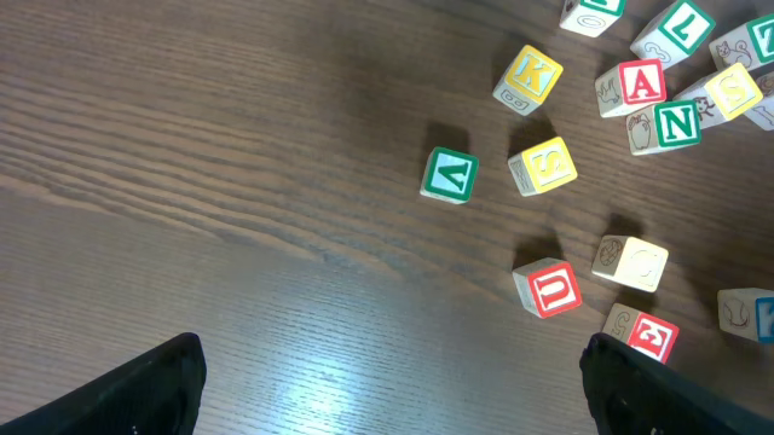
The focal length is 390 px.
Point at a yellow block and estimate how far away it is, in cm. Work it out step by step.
Position in the image: (533, 74)
Endpoints: (514, 61), (552, 86)
Size in pixels = sqrt((552 - 514)**2 + (86 - 61)**2) = 45 px
Physical size ~ 3.1 cm
Distance from the camera = focal length * physical size / size in pixels = 390 * 3.1 / 45 = 26.9 cm
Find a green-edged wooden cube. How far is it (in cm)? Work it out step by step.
Position in the image: (452, 167)
Endpoints: (443, 199), (456, 151)
Size in pixels = sqrt((456 - 443)**2 + (199 - 151)**2) = 50 px
Physical size ~ 3.2 cm
Distance from the camera = focal length * physical size / size in pixels = 390 * 3.2 / 50 = 25.0 cm
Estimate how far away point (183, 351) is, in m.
0.09
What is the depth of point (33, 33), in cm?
28.5
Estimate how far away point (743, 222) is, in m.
0.29
